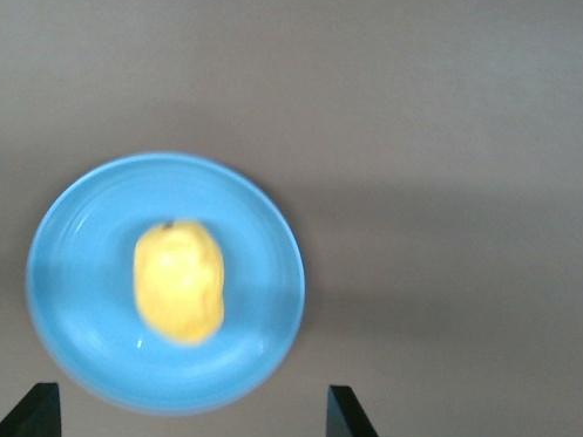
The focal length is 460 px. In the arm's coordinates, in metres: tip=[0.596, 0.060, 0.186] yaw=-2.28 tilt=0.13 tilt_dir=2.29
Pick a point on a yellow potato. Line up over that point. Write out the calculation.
Yellow potato: pixel (178, 281)
Spot straight below the gripper: (213, 271)
Error right in the image: about -0.022 m
Error up in the image: about -0.004 m
Image right, in the arm's axes = (cos(yaw), sin(yaw)) = (cos(-2.28), sin(-2.28)) = (-0.651, -0.759)
Image up, in the arm's axes = (-sin(yaw), cos(yaw)) = (0.759, -0.651)
Move = error right * image right + error up * image up = -0.022 * (-0.651, -0.759) + (-0.004) * (0.759, -0.651) = (0.011, 0.019) m
Goal = tip + move = (0.596, 0.060) + (0.011, 0.019) = (0.607, 0.079) m
Distance to move = sqrt(0.011^2 + 0.019^2) = 0.022 m
Lined up already (within 0.02 m)? 0.022 >= 0.02, so no
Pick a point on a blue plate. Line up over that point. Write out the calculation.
Blue plate: pixel (73, 322)
Spot straight below the gripper: (213, 271)
Error right in the image: about -0.109 m
Error up in the image: about -0.053 m
Image right, in the arm's axes = (cos(yaw), sin(yaw)) = (cos(-2.28), sin(-2.28)) = (-0.651, -0.759)
Image up, in the arm's axes = (-sin(yaw), cos(yaw)) = (0.759, -0.651)
Move = error right * image right + error up * image up = -0.109 * (-0.651, -0.759) + (-0.053) * (0.759, -0.651) = (0.031, 0.117) m
Goal = tip + move = (0.596, 0.060) + (0.031, 0.117) = (0.627, 0.177) m
Distance to move = sqrt(0.031^2 + 0.117^2) = 0.121 m
Lined up already (within 0.02 m)? 0.121 >= 0.02, so no
